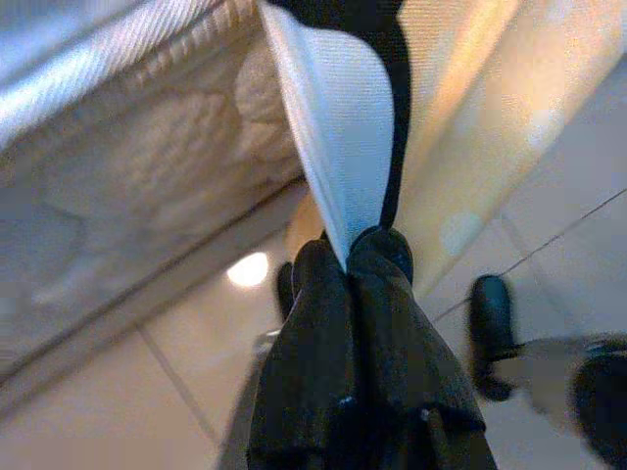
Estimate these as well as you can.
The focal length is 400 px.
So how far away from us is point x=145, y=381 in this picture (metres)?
Maybe 0.604 m.
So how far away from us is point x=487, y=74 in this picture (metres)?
Maybe 0.106 m.
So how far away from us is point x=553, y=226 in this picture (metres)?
Maybe 0.612 m.
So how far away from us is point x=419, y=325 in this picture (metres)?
Maybe 0.069 m.
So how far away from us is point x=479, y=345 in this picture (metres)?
Maybe 0.585 m.
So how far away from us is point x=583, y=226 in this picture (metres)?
Maybe 0.612 m.
